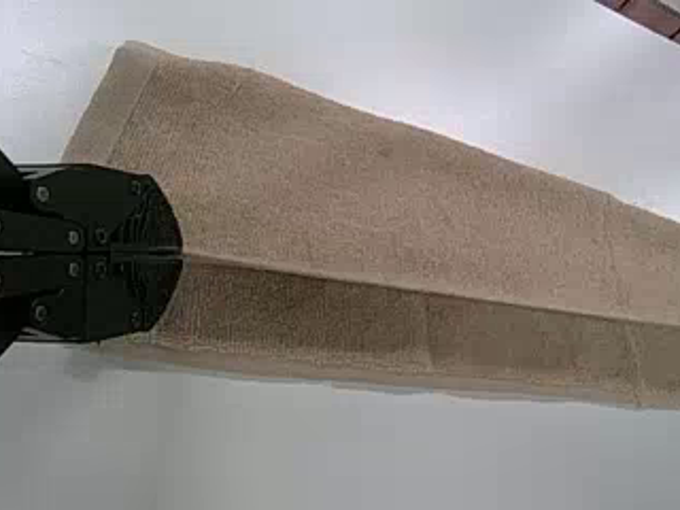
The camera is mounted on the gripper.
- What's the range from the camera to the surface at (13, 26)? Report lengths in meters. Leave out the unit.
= 0.239
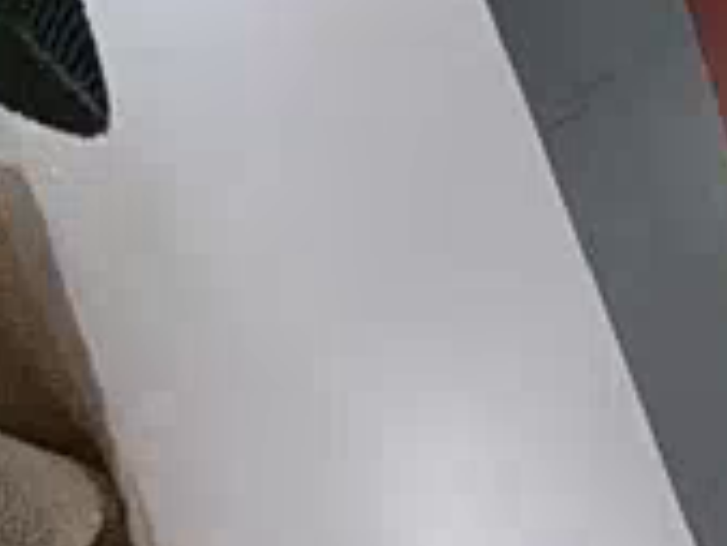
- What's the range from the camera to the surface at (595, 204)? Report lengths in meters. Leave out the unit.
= 1.743
